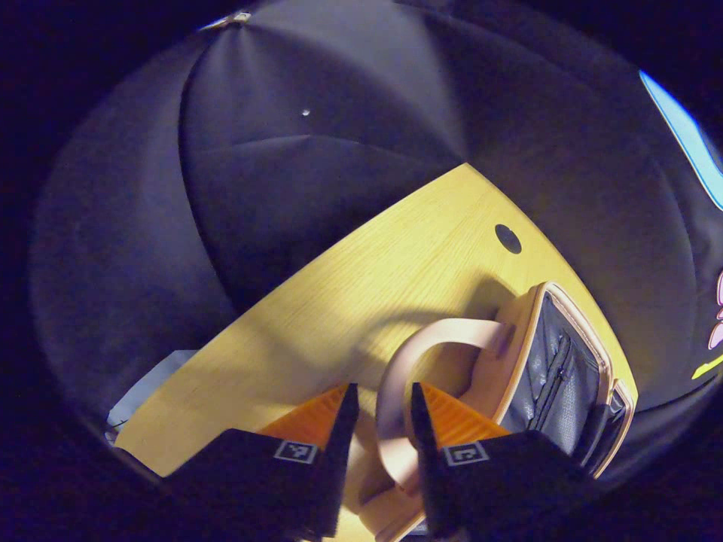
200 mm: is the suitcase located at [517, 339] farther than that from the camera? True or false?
false
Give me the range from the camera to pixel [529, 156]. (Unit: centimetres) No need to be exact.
28
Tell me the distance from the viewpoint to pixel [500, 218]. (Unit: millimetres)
343
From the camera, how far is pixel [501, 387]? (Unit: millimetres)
120
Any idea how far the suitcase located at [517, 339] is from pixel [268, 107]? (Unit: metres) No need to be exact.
0.43
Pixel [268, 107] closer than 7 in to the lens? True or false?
false
